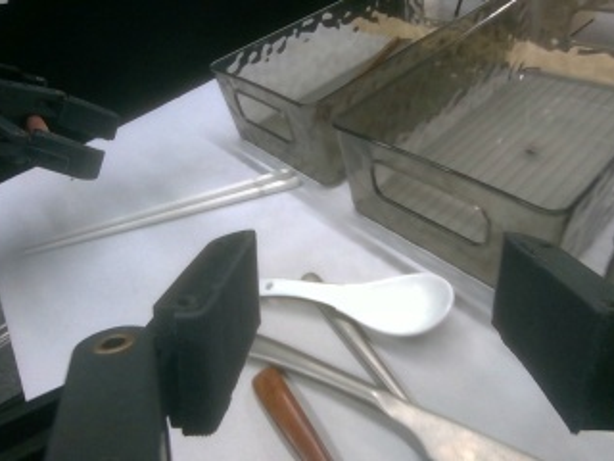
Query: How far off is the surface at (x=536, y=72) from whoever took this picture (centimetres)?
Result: I'd say 39.6 centimeters.
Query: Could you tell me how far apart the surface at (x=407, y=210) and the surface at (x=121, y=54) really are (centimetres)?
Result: That's roughly 105.2 centimeters.
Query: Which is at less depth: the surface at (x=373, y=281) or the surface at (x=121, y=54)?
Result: It's the surface at (x=373, y=281).
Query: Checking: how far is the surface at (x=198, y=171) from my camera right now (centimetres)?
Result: Somewhere near 41.2 centimeters.
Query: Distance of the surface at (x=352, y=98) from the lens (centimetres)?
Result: Around 30.6 centimeters.
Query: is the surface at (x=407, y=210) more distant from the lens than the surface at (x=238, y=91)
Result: no
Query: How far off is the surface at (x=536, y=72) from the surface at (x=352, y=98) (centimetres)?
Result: The distance is about 22.3 centimeters.
